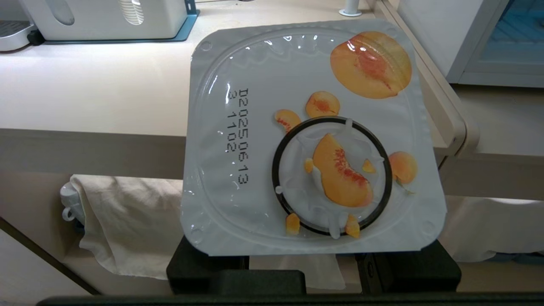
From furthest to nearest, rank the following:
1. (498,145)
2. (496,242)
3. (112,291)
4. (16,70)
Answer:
(112,291) → (496,242) → (16,70) → (498,145)

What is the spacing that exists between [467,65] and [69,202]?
897mm

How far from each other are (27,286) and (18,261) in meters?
0.212

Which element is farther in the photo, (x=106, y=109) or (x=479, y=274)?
(x=479, y=274)

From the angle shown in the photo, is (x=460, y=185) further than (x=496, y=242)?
No

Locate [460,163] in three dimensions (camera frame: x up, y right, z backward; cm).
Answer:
(-1.2, 24.5, -36.4)

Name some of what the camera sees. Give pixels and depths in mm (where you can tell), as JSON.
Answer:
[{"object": "pale cloth", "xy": [123, 216], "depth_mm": 727}, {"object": "cup", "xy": [312, 140]}]

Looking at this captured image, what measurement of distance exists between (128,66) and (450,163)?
544mm

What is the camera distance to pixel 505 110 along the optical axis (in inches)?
15.79

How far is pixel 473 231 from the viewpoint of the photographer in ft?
2.150

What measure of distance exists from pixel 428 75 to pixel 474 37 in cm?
7.0

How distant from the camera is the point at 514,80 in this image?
41.5 cm

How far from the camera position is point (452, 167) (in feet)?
1.225

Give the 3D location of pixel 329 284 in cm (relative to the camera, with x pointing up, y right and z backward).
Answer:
(-31.9, 13.8, -68.2)

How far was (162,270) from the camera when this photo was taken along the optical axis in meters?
0.731

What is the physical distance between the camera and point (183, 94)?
0.435 m

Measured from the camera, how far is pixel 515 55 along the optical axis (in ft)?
1.348

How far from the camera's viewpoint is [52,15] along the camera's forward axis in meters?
0.545
